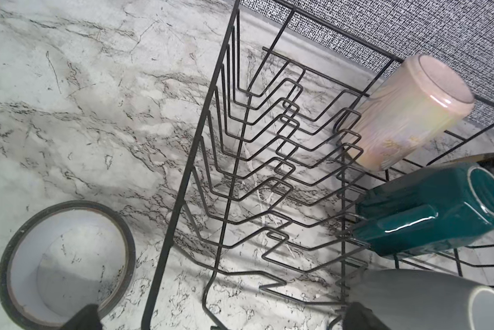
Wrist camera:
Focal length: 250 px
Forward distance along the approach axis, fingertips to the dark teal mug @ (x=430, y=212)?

0.128 m

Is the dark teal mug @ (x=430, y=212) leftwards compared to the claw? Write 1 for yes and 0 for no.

0

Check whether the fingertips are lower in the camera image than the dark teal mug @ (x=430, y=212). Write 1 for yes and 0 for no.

1

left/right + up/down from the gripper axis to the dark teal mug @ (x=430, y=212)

right: 0.195 m; down: 0.045 m

